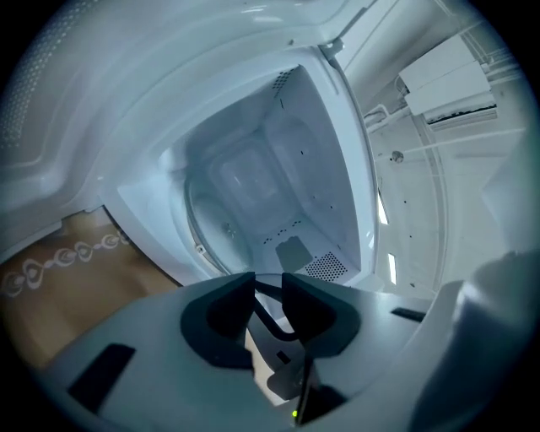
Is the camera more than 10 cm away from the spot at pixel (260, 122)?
Yep
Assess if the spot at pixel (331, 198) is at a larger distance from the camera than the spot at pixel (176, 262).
Yep
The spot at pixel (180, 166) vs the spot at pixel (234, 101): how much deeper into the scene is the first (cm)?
9.5
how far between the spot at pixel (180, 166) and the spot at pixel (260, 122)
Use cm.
16.3
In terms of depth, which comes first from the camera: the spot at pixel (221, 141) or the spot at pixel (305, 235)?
spot at pixel (221, 141)
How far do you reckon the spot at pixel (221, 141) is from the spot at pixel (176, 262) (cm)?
24.9
